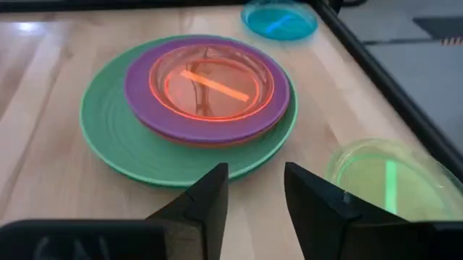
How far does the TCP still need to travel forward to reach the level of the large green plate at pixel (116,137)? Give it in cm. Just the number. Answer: 14.6
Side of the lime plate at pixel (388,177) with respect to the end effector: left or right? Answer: right
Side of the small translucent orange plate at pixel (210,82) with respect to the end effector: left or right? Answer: left
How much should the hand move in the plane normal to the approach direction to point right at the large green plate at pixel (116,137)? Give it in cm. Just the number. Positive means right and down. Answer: -14.1, 4.1
